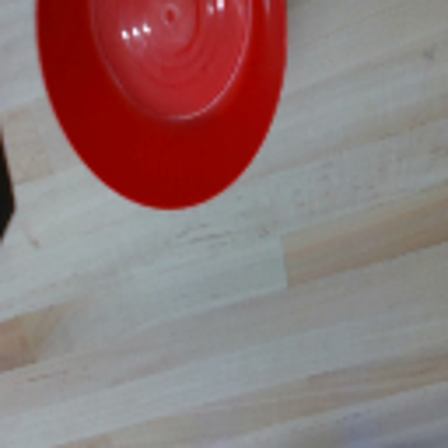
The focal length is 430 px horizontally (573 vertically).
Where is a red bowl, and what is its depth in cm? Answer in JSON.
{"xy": [169, 103], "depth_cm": 25.4}
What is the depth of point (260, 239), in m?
0.293
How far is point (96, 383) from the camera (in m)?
0.343
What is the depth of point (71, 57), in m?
0.224
